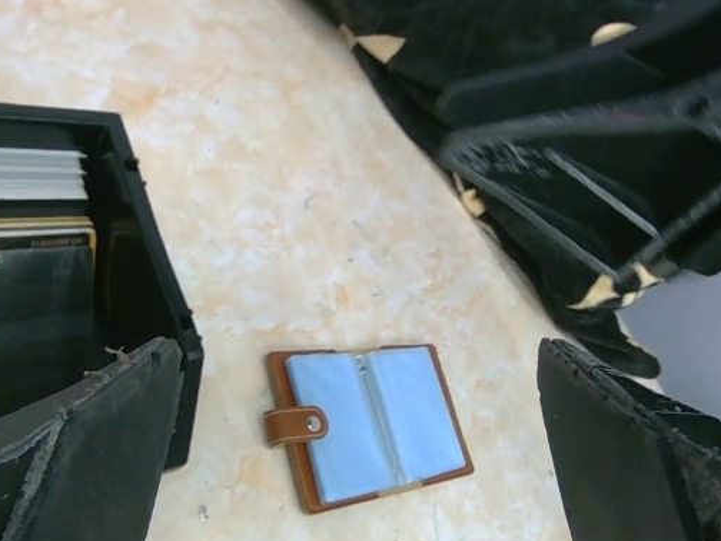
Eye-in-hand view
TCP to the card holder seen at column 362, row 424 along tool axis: 4.3 inches
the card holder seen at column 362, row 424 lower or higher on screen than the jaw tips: lower
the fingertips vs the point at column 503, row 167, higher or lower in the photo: lower
